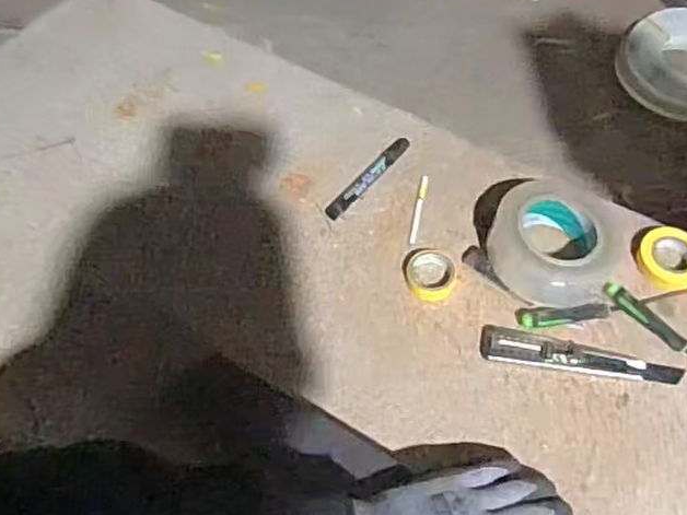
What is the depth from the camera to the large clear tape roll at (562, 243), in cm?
72.2
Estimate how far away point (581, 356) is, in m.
0.681
